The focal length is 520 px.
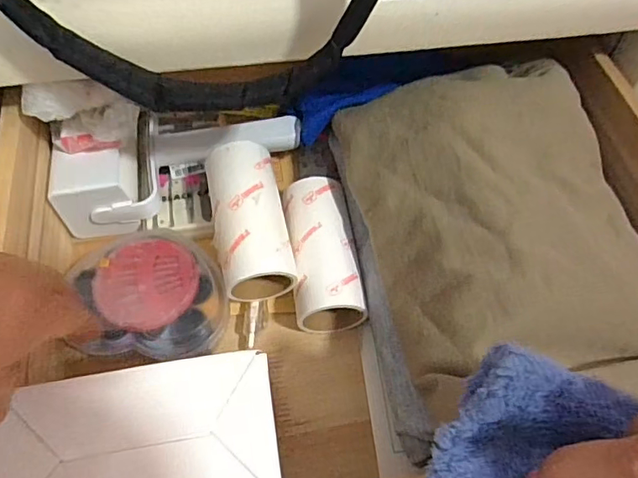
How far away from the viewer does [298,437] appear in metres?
0.321

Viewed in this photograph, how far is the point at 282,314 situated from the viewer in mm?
365

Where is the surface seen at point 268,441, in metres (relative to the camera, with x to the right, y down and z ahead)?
(-0.023, 0.092, 0.237)

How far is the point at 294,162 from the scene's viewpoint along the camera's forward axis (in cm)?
43.5

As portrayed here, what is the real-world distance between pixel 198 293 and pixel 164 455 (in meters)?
0.118

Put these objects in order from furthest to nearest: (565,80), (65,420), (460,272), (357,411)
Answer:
(565,80) → (357,411) → (460,272) → (65,420)

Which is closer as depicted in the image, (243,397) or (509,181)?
(243,397)

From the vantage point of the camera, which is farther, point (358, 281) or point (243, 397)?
point (358, 281)

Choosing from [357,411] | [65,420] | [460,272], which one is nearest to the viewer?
[65,420]

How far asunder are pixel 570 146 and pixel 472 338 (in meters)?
0.157

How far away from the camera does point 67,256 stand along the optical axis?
1.217 ft

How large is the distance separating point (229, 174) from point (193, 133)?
8.2cm

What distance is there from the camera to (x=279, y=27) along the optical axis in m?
0.295

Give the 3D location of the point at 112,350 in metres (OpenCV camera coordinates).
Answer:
(-0.126, 0.068, 0.320)

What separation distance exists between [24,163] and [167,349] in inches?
5.62

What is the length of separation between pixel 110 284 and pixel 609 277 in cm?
29.0

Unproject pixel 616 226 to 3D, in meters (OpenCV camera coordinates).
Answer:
(0.180, -0.007, 0.317)

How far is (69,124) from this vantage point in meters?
0.345

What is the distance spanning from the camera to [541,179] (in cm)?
31.6

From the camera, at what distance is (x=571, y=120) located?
0.347m

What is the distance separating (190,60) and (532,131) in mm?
213

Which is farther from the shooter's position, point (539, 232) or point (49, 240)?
point (49, 240)

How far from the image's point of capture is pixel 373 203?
1.087 feet
